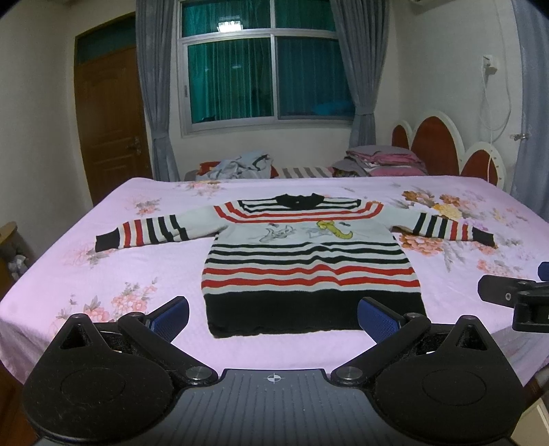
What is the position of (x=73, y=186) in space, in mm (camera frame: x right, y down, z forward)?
(-2173, -545, 2103)

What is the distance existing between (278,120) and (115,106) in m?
1.63

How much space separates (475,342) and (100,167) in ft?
9.70

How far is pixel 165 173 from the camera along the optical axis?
2.17 metres

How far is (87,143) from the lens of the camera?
6.711ft

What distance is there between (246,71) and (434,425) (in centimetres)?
254.0

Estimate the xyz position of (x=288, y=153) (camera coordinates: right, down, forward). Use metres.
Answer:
(0.127, -0.779, 2.310)

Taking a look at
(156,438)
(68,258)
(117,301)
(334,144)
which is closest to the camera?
(156,438)

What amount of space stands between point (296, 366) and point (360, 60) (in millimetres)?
2498

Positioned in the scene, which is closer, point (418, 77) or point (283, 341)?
point (283, 341)

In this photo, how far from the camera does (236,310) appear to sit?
1.341ft

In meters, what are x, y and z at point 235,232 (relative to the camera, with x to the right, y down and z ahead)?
(-0.100, -0.012, 0.649)

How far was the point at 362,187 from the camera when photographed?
94.8 centimetres

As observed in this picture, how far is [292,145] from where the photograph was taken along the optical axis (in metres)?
2.29

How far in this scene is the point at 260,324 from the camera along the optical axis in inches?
15.11

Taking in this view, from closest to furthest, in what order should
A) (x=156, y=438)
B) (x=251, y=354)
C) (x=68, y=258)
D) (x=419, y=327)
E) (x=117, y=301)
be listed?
(x=156, y=438) < (x=419, y=327) < (x=251, y=354) < (x=117, y=301) < (x=68, y=258)

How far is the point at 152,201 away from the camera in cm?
85.5

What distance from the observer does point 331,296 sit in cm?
43.4

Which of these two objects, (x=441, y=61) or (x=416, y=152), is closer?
(x=441, y=61)

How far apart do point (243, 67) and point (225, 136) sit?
70.0 cm

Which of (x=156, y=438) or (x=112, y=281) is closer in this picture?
(x=156, y=438)

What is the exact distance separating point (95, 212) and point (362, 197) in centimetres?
95.3

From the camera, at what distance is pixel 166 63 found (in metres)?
1.76
